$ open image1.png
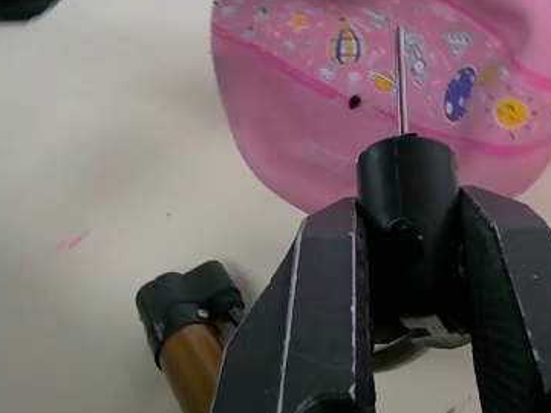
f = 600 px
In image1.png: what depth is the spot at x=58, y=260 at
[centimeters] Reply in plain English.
That's 37.9 centimetres.
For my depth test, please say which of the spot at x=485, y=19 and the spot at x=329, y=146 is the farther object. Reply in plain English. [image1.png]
It would be the spot at x=329, y=146.
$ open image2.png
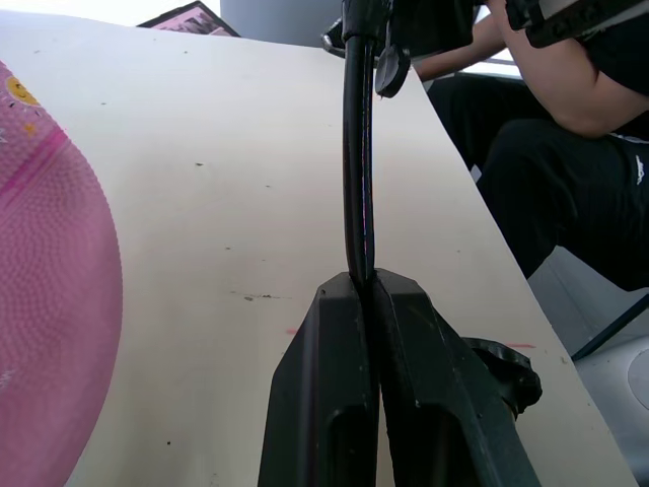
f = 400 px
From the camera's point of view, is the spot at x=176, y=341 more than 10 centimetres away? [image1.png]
Yes
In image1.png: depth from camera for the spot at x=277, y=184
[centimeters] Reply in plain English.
Maybe 28.4 centimetres.
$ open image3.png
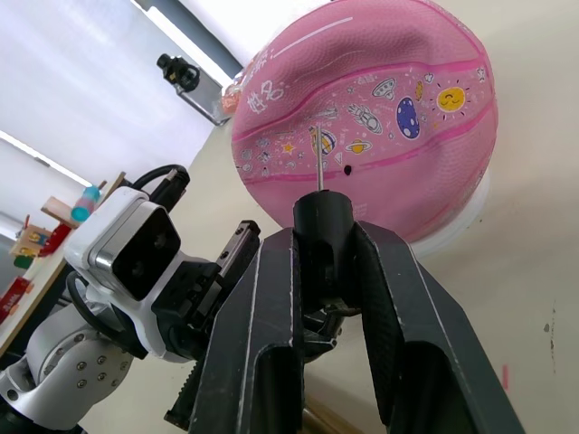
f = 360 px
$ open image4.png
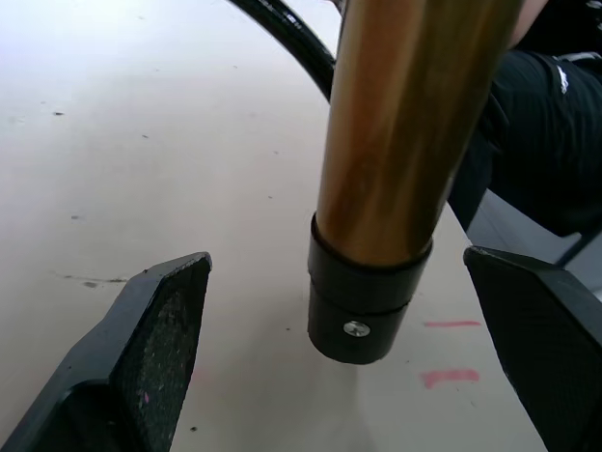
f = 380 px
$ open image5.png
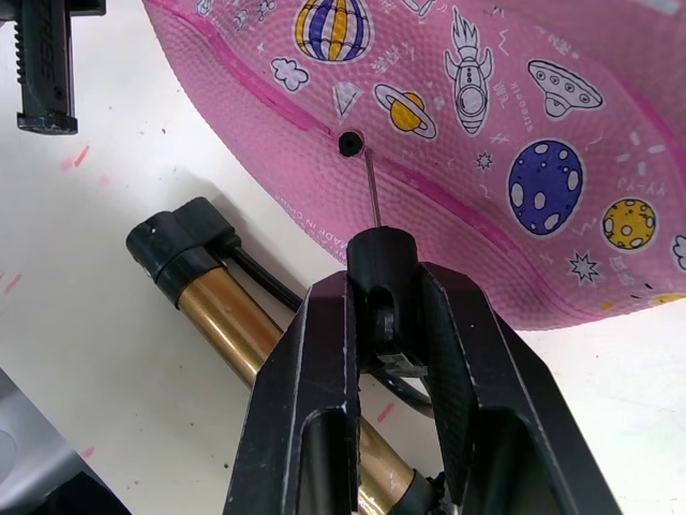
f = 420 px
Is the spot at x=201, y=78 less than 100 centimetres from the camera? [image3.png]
Yes
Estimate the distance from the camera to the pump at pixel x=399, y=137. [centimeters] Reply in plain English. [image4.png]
6.3 centimetres, roughly.
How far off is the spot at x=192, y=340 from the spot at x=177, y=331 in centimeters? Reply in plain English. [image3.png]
approx 1.0 centimetres
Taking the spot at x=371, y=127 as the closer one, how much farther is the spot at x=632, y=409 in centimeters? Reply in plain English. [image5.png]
6.1 centimetres.
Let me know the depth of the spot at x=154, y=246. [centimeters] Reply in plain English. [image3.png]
19.3 centimetres.
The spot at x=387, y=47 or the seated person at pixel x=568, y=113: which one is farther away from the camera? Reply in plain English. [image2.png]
The seated person at pixel x=568, y=113 is further away.
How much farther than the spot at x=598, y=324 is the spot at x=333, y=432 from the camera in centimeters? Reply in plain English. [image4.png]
Depth difference is 4.6 centimetres.
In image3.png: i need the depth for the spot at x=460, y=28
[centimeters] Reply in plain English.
About 18.2 centimetres from the camera.
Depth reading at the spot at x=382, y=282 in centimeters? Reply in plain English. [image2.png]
8.3 centimetres, roughly.
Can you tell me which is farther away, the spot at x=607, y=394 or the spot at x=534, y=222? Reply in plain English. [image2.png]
I think the spot at x=534, y=222.
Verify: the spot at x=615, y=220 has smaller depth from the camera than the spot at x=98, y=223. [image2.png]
No
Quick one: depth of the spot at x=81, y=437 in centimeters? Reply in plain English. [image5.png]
The camera is 24.3 centimetres from the spot at x=81, y=437.
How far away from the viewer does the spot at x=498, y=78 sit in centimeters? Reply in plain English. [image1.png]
The spot at x=498, y=78 sits about 21.7 centimetres away.
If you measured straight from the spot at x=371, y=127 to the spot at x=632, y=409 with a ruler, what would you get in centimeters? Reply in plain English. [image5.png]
Estimated: 16.8 centimetres.
